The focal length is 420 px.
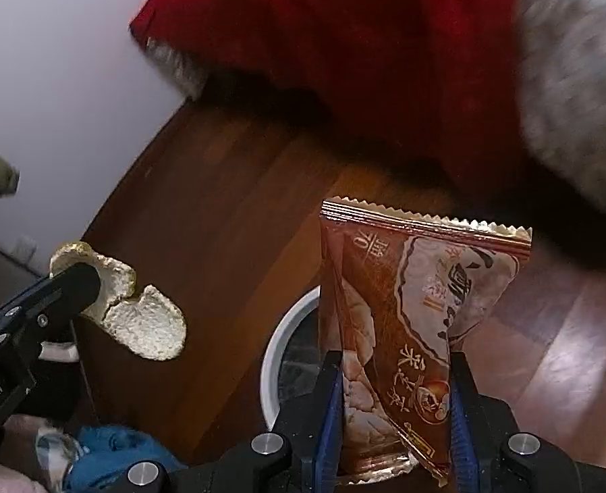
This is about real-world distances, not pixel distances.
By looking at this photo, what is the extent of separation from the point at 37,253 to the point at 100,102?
23.44 inches

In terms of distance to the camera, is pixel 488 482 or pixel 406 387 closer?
pixel 488 482

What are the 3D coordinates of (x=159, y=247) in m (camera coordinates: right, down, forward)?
(-0.447, 0.001, 1.241)

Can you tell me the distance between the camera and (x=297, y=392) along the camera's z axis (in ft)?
1.729

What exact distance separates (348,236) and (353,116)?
0.778 metres

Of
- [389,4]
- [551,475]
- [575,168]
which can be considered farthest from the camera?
[389,4]

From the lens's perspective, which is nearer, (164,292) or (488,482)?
(488,482)

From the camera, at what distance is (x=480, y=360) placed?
629 millimetres

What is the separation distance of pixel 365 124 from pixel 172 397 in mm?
765

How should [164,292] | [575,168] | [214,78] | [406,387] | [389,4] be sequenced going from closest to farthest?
[406,387], [575,168], [389,4], [164,292], [214,78]

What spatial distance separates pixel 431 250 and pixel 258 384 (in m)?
0.795

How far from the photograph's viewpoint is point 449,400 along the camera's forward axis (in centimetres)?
9.3

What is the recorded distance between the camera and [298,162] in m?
1.093

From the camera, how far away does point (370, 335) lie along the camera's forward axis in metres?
0.106

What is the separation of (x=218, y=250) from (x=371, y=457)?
3.323 ft

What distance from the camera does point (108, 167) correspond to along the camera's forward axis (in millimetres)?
1457

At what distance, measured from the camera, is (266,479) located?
0.230ft

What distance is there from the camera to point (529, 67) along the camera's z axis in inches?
17.46

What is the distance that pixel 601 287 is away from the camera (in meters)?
0.568

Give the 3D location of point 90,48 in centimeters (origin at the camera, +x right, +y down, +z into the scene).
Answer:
(-77.2, -66.6, 119.8)

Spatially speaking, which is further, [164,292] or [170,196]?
[170,196]

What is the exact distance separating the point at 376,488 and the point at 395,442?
63.0 cm

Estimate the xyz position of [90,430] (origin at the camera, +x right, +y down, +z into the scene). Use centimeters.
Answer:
(-48.5, 38.3, 76.4)
